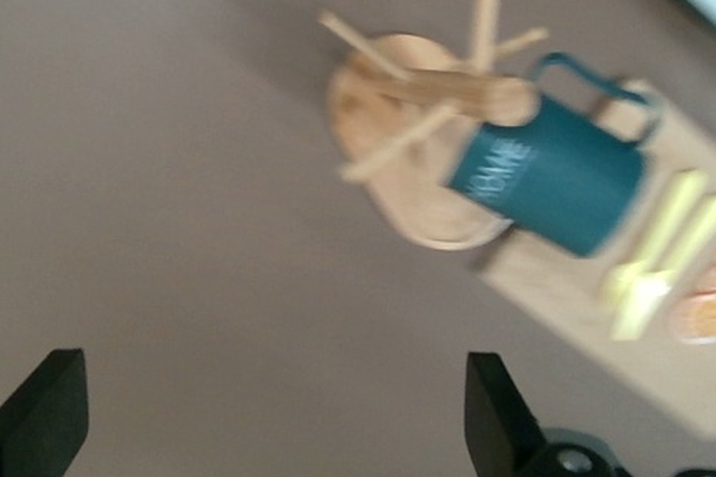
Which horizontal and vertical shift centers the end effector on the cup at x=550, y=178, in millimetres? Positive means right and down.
137, -29
